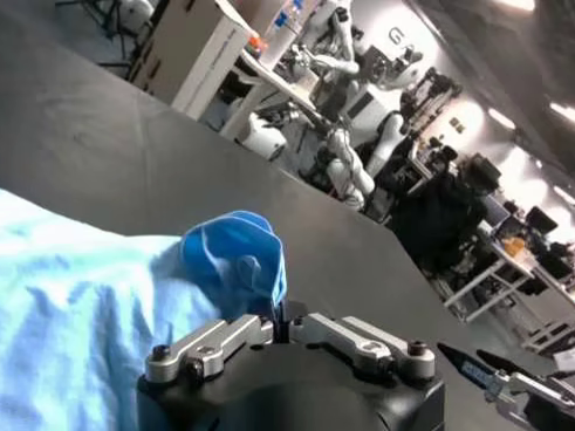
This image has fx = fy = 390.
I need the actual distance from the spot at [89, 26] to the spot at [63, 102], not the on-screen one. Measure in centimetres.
~297.7 centimetres
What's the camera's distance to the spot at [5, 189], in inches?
10.4 inches from the camera.
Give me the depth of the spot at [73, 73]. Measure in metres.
Close to 0.443 metres.
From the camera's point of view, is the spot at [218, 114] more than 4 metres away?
no
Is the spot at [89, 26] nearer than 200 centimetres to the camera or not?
no
